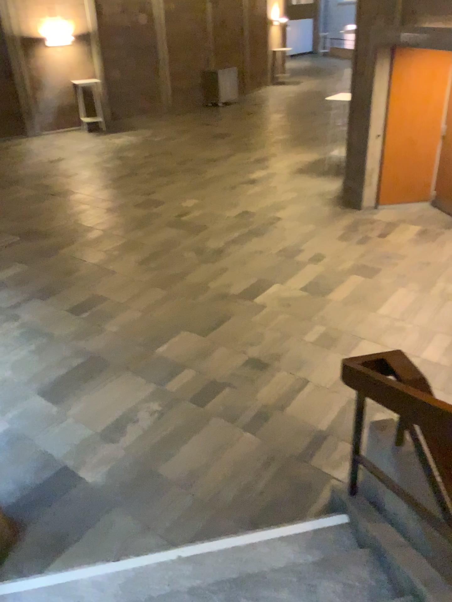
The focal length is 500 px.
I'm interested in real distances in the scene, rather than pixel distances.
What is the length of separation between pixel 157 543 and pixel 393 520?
1.22m

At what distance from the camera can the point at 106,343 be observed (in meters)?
4.40

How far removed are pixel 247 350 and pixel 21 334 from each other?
2.10m

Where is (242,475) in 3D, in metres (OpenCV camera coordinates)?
(0.11, 1.11, 3.07)

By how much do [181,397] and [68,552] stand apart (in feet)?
4.40

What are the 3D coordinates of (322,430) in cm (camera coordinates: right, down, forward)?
(66, 92, 336)

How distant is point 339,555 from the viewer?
2.34m

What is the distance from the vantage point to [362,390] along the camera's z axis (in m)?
2.14

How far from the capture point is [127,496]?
2.96m

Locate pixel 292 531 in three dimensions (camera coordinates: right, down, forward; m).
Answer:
(0.34, 1.21, 2.55)

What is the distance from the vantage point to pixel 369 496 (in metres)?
2.60

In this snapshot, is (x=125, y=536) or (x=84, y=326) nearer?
(x=125, y=536)

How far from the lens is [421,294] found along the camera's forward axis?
15.8ft

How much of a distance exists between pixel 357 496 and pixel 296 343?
1.74 meters

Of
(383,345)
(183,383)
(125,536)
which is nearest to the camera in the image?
(125,536)

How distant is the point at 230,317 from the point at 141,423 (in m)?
1.48

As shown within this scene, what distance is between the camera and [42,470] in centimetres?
315

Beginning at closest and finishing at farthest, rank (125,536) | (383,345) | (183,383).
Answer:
(125,536) < (183,383) < (383,345)

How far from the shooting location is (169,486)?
3.01 metres

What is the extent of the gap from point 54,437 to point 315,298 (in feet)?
8.77

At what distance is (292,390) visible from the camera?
374 cm

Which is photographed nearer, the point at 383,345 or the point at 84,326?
the point at 383,345
